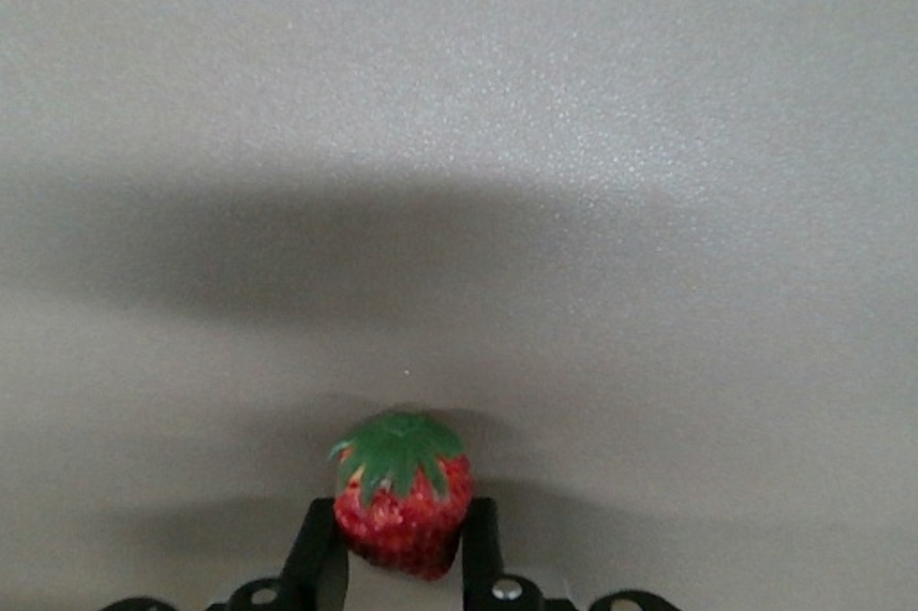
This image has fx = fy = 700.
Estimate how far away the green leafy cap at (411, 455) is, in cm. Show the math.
Physical size ≈ 2.6 cm
Endpoints: (342, 462), (463, 450)
Apparent size = √((463 − 342)² + (462 − 450)²) = 122 px
Distance = focal length × physical size / apparent size = 700 × 2.6 / 122 = 14.9 cm
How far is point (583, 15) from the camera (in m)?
0.138
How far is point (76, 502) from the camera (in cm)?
15.5
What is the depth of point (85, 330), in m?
0.147
